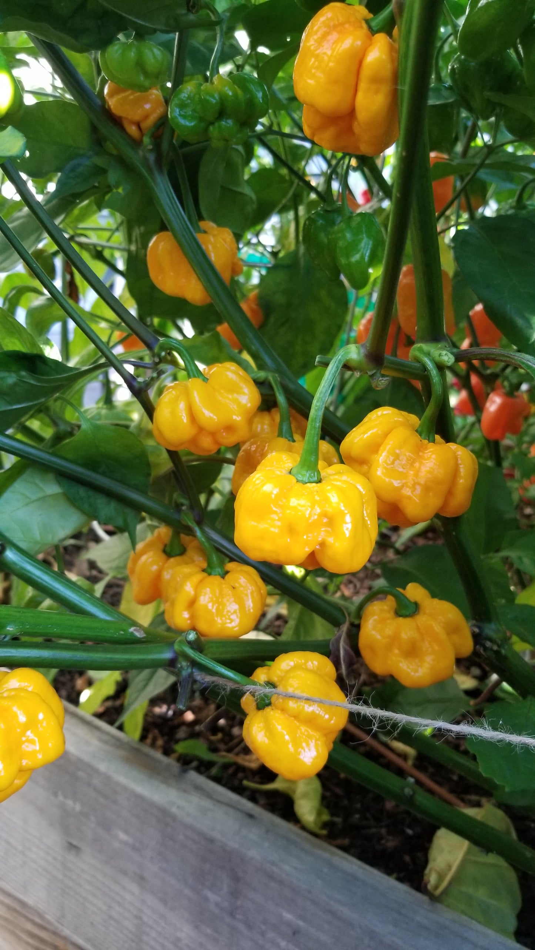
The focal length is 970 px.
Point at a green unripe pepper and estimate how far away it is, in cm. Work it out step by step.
Pixel: (219, 108)
Edge pixels: (169, 119), (268, 99)
Size in pixels = √((268 - 169)² + (119 - 99)²) = 101 px
True size ≈ 4.0 cm
Depth = focal length · true size / size in pixels = 970 · 4.0 / 101 = 38.4 cm
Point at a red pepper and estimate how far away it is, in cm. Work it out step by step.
Pixel: (504, 414)
Edge pixels: (485, 438), (519, 392)
Size in pixels = √((519 - 485)² + (438 - 392)²) = 57 px
True size ≈ 3.4 cm
Depth = focal length · true size / size in pixels = 970 · 3.4 / 57 = 57.9 cm
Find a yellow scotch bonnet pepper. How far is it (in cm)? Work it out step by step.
Pixel: (409, 468)
Edge pixels: (351, 430), (468, 506)
Size in pixels = √((468 - 351)² + (506 - 430)²) = 140 px
True size ≈ 4.9 cm
Depth = focal length · true size / size in pixels = 970 · 4.9 / 140 = 34.0 cm
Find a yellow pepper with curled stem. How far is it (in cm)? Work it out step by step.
Pixel: (295, 718)
Edge pixels: (284, 777), (307, 652)
Size in pixels = √((307 - 284)² + (777 - 652)²) = 127 px
True size ≈ 4.7 cm
Depth = focal length · true size / size in pixels = 970 · 4.7 / 127 = 35.9 cm
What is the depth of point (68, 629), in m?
0.315
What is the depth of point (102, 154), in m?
0.422
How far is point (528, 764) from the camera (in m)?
0.367
